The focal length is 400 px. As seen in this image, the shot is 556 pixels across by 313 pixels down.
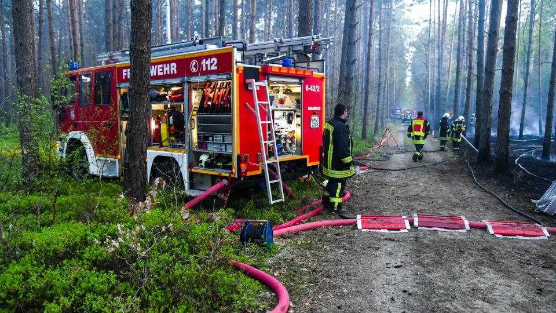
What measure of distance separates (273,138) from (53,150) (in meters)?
3.51

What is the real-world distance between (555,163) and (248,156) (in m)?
10.7

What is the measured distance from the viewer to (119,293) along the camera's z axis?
3.53 metres

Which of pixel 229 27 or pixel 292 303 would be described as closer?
pixel 292 303

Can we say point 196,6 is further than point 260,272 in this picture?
Yes

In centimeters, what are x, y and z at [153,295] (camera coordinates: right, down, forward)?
(-105, 118, 342)

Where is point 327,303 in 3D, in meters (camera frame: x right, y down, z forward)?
(0.48, 1.42, 3.91)

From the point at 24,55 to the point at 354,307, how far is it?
308 inches

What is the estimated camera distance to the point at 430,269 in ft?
15.3

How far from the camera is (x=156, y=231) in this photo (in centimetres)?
437

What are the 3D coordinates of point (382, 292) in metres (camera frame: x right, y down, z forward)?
(1.07, 1.39, 4.13)

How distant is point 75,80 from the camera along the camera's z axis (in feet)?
30.3

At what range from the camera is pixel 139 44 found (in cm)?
578

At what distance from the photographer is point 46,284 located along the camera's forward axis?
10.9 ft

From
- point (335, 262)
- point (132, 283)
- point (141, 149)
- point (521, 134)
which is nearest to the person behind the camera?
point (132, 283)

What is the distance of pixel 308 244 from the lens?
5.62 m

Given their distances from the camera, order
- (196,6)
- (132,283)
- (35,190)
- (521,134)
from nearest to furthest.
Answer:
(132,283), (35,190), (521,134), (196,6)

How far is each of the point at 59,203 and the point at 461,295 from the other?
19.2 ft

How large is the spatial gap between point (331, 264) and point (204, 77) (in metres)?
3.75

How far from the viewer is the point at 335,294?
4102 mm

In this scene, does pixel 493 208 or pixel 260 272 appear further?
pixel 493 208

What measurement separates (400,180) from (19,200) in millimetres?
8461

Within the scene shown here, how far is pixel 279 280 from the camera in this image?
14.6 feet
